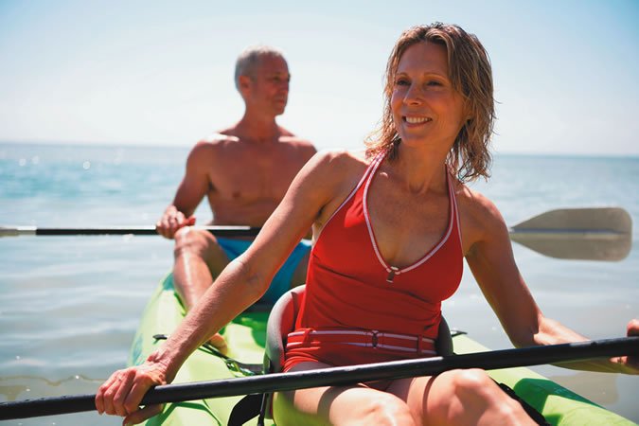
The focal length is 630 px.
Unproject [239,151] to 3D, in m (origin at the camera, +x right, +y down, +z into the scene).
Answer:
(-0.53, -0.41, 4.27)

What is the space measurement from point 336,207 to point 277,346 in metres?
0.47

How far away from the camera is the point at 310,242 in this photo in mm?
4148

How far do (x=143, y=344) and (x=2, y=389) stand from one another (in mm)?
1533

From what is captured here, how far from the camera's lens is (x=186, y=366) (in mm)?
2451

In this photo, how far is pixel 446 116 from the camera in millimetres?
2014

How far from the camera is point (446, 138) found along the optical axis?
208cm

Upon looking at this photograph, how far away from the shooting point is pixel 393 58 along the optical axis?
2.10 m

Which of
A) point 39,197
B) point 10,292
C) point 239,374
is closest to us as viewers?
point 239,374

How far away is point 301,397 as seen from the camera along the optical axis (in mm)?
1795

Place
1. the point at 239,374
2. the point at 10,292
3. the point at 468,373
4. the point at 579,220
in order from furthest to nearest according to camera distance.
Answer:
the point at 10,292 → the point at 579,220 → the point at 239,374 → the point at 468,373

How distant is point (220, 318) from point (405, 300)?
1.87 feet

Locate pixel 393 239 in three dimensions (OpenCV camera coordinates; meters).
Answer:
(0.23, 0.08, 1.98)

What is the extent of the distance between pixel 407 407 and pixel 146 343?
64.2 inches

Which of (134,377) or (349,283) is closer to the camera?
(134,377)

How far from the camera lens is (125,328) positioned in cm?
506

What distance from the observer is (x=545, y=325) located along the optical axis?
82.2 inches

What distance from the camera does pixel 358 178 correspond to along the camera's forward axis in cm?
204

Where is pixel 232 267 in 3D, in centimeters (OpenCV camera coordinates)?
(-25, 16, 185)

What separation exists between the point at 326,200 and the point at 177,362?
2.17 ft

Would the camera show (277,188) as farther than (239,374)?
Yes

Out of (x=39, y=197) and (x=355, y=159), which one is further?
(x=39, y=197)

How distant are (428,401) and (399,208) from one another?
0.64 meters
